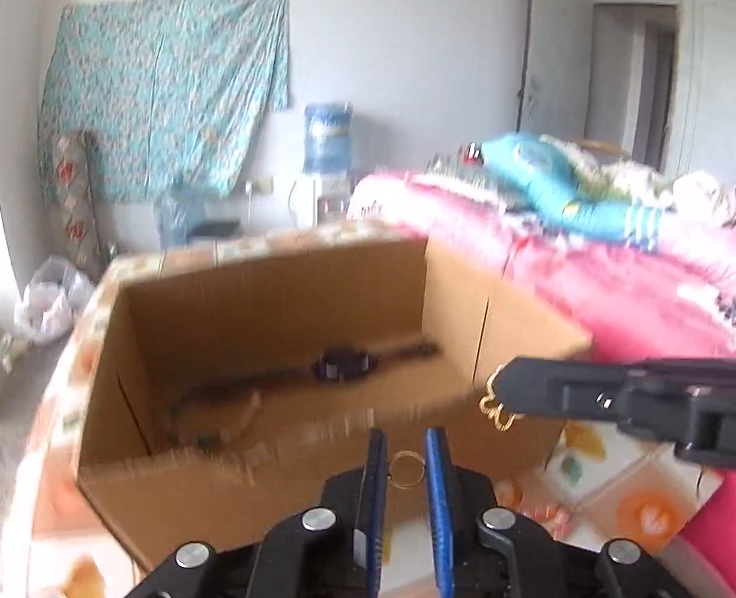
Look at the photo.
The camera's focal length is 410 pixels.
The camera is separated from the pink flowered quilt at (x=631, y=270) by 0.568 metres.
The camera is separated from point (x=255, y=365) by 0.378 metres.
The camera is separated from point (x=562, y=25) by 2.149 metres.
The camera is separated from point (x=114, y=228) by 1.818 metres.
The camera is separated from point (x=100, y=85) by 1.486 metres.
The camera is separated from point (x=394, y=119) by 2.173 metres.
